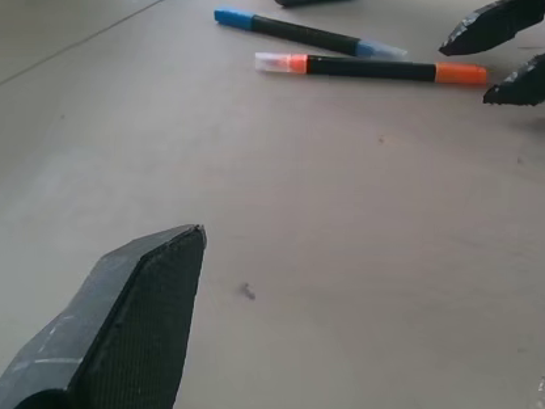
Tell me the distance from the viewpoint to the point at x=270, y=320. [meters] Round it.
Judging by eye, the point at x=270, y=320 is 0.18 meters from the camera.
In terms of depth, which comes first from the camera: the point at x=485, y=146 or the point at x=484, y=361?
Looking at the point at x=485, y=146 and the point at x=484, y=361, what sits nearer the lens is the point at x=484, y=361.
Depth reading at the point at x=544, y=159, in meters? Round it.
The distance between the lens and the point at x=544, y=159 is 0.25 meters.
Camera distance of the point at x=110, y=295, in meters? Round it.
The point at x=110, y=295 sits 0.07 meters from the camera.
distance from camera to the point at x=350, y=36, in meters? Round it.
The point at x=350, y=36 lies at roughly 0.37 meters from the camera.
what is distance of the point at x=21, y=178 to the camera
[meters] Round it.
The camera sees the point at x=21, y=178 at a depth of 0.25 meters.
